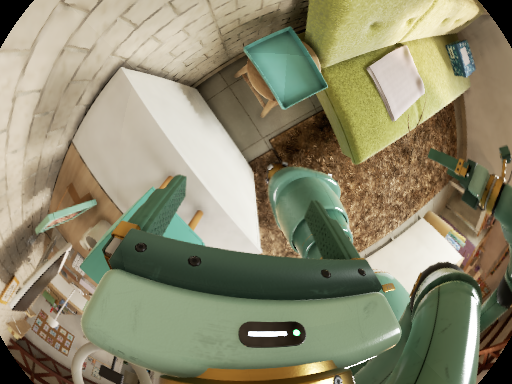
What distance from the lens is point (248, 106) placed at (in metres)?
1.009

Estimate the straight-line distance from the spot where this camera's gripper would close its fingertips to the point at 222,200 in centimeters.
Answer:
34.5

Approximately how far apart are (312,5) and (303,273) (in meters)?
0.668

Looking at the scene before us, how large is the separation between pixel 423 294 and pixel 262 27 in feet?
3.221

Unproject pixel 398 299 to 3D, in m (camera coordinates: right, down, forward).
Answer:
(0.382, 0.288, 0.302)

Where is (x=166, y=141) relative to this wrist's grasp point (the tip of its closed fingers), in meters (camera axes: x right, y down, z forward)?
(-0.206, -0.125, 0.218)

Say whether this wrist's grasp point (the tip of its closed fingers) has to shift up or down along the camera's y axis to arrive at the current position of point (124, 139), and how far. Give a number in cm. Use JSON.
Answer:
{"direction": "up", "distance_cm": 14.1}

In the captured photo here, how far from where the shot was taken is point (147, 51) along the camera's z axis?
1.023 ft

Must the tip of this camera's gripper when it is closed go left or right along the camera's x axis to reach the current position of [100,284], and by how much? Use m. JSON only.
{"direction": "left", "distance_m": 0.041}

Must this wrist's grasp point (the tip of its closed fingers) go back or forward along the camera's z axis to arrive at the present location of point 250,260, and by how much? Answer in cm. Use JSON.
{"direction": "back", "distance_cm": 9.1}

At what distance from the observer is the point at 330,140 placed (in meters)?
1.112

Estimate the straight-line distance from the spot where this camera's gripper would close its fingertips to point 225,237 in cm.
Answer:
38.4

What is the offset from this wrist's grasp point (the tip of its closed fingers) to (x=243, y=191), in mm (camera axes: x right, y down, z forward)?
(-45, -7, 574)

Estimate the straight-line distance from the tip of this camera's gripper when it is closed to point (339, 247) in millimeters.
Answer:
84

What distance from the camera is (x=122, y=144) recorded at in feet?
1.183

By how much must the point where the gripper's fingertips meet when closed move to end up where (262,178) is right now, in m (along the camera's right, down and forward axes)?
(0.051, -0.099, 1.067)

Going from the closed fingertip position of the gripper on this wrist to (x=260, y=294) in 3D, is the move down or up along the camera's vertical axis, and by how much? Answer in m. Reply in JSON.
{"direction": "down", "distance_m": 0.027}

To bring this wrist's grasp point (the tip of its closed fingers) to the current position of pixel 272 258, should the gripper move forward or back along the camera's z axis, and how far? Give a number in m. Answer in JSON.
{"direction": "back", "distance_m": 0.088}

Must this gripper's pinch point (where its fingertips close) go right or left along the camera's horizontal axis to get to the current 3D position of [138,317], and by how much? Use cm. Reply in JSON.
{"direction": "left", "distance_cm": 2.4}

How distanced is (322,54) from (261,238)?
1.351m
